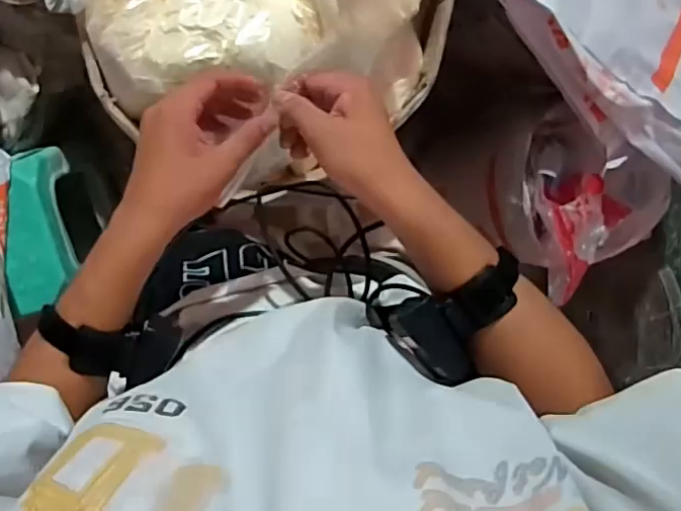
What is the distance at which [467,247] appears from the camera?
461 mm

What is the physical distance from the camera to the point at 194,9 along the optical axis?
682mm

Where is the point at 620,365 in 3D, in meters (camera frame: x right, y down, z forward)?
(0.693, 0.283, 1.418)

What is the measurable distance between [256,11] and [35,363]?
0.473 m

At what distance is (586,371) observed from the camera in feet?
1.478

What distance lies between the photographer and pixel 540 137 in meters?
0.941

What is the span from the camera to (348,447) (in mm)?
316

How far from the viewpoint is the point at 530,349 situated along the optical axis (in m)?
0.448

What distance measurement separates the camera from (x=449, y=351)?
0.469 meters

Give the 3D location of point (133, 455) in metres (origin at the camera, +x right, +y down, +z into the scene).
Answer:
(-0.111, 0.113, 0.318)

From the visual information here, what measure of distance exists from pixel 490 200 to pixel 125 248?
766 millimetres

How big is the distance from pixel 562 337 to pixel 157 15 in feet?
1.857

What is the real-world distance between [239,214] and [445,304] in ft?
1.809

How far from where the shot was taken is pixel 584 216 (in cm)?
87.8

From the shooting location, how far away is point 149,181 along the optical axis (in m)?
0.438

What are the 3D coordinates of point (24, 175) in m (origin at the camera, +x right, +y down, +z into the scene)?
(-0.552, -0.131, 0.988)
